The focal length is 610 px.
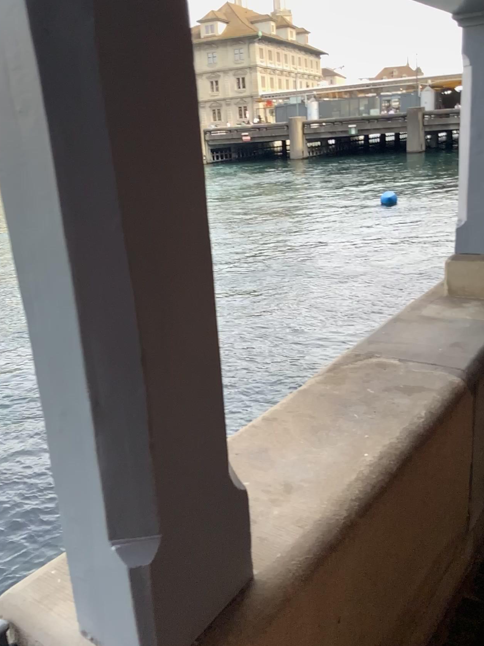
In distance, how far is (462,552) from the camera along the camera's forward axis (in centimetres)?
206

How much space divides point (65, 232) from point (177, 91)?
23cm

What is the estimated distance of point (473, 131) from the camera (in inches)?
96.1

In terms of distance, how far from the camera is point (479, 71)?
2.35m

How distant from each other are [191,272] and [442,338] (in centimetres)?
152

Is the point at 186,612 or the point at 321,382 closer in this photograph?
the point at 186,612

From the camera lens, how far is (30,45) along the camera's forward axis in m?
0.67

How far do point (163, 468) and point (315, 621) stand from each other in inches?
22.4

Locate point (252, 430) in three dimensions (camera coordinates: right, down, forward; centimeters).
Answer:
(3, 28, 161)

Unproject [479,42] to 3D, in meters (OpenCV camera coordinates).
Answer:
(0.91, -1.07, 2.32)

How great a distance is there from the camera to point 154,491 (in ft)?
2.80

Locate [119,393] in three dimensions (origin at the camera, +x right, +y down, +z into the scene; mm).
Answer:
(-160, 93, 803)

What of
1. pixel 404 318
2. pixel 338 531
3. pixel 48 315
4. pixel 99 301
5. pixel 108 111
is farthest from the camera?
pixel 404 318

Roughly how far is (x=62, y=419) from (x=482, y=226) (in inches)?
84.7

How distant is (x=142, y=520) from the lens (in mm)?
864

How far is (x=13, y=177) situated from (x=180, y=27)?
11.1 inches

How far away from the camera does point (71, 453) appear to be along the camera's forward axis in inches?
34.6

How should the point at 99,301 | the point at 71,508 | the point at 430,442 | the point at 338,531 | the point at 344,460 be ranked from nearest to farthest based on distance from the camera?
the point at 99,301 < the point at 71,508 < the point at 338,531 < the point at 344,460 < the point at 430,442

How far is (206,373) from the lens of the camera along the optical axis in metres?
0.92

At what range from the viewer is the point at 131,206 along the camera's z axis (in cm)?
75

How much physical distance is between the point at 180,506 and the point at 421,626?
4.01 ft

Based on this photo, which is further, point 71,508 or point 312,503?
point 312,503

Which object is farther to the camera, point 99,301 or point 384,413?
point 384,413
